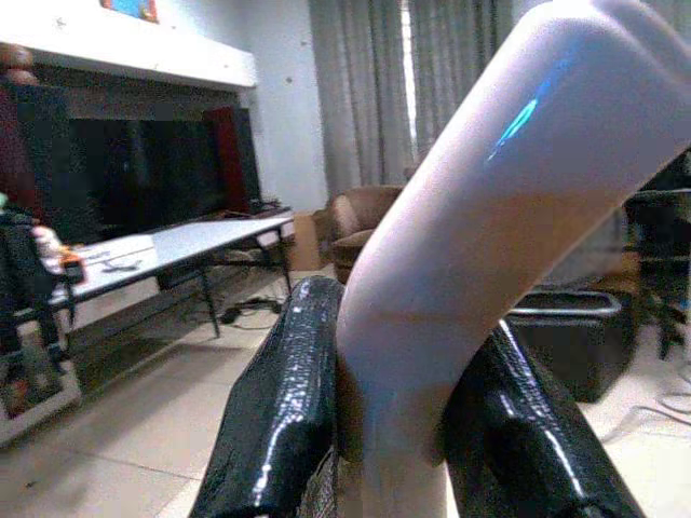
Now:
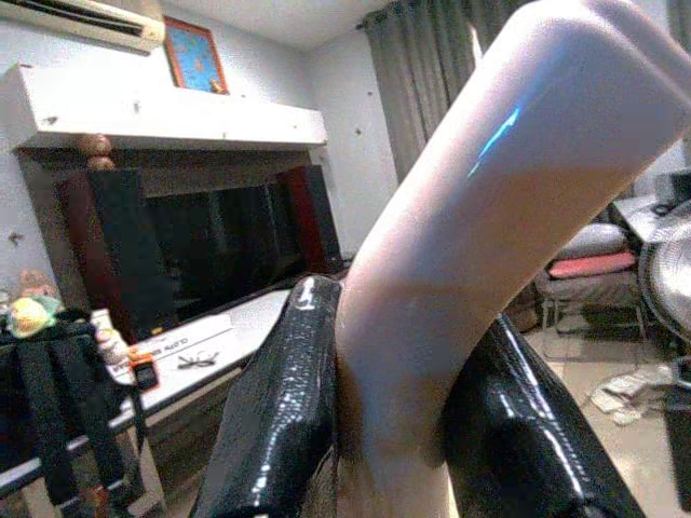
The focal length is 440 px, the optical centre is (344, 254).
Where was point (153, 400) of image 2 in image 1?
[83, 290]
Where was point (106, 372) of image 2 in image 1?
[41, 263]
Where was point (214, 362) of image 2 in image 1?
[136, 267]
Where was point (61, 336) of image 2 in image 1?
[9, 223]
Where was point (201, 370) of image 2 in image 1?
[124, 273]
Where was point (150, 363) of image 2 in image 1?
[78, 263]
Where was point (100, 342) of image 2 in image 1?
[36, 237]
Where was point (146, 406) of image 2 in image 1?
[77, 293]
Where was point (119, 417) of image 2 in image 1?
[55, 298]
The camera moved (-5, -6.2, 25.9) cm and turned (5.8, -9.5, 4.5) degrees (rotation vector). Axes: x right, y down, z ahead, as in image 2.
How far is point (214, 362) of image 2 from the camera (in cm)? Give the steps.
In image 1: (136, 267)
Lens distortion: small
Without the rotation = (136, 267) rotated by (-5.8, 9.5, -4.5) degrees = (221, 323)
Disparity in y = 323 − 362 = -39 px
Pixels from centre = 323 − 254 = 69 px
Depth = (focal length × move down − pixels from centre × move ahead) ÷ disparity = (440 × (-6.2) − 69 × 25.9) ÷ (-39) = (-2728 − 1787.1) ÷ (-39) = -4515.1 ÷ (-39) = 115.8 cm
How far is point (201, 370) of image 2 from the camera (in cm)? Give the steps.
In image 1: (124, 273)
Lens distortion: small
Without the rotation = (124, 273) rotated by (-5.8, 9.5, -4.5) degrees = (211, 329)
Disparity in y = 329 − 370 = -41 px
Pixels from centre = 329 − 254 = 75 px
Depth = (focal length × move down − pixels from centre × move ahead) ÷ disparity = (440 × (-6.2) − 75 × 25.9) ÷ (-41) = (-2728 − 1942.5) ÷ (-41) = -4670.5 ÷ (-41) = 113.9 cm
